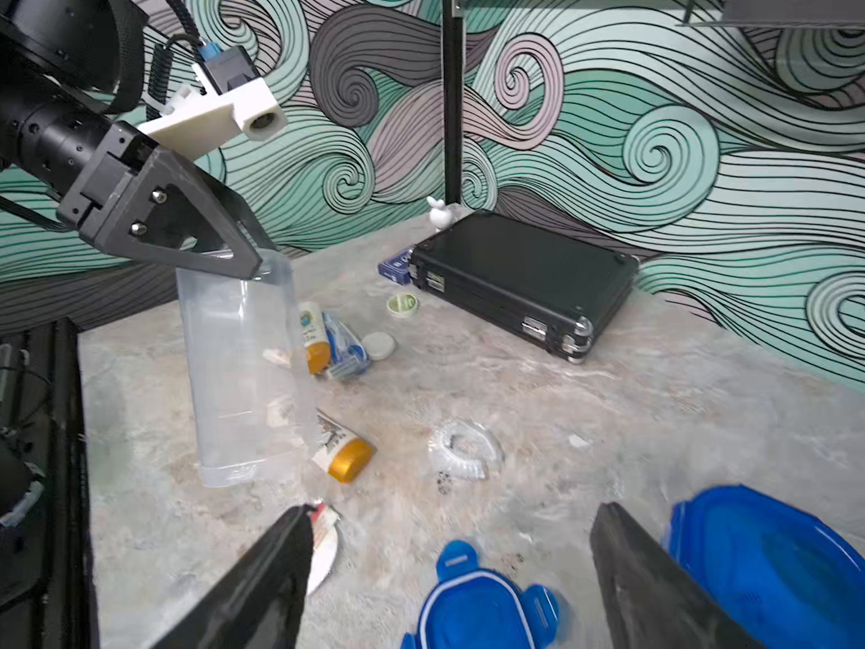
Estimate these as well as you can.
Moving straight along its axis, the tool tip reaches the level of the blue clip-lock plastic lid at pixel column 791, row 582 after 0.045 m.
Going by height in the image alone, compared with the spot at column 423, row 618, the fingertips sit higher.
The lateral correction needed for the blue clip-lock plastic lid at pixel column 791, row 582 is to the right.
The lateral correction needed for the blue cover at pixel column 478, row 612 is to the right.
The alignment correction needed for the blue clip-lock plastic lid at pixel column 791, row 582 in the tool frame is 0.163 m to the right and 0.101 m down.
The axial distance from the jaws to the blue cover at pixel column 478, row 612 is 0.099 m.
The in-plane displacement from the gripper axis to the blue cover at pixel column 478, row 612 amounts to 0.023 m to the right and 0.235 m down.
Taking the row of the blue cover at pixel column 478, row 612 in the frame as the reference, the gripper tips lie above it.
